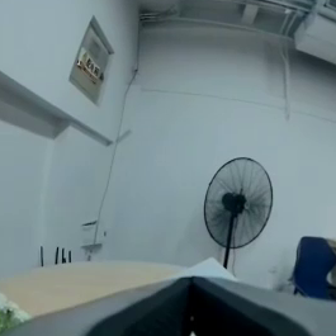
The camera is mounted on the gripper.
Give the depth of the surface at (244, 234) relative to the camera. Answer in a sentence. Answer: Its depth is about 1.58 metres.
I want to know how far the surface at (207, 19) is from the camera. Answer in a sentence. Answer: It's 1.97 metres away.
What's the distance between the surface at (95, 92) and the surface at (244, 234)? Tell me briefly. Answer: About 1.77 metres apart.
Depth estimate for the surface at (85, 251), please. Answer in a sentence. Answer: I'd estimate 1.61 metres.
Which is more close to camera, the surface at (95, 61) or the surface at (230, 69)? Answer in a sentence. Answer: It's the surface at (95, 61).
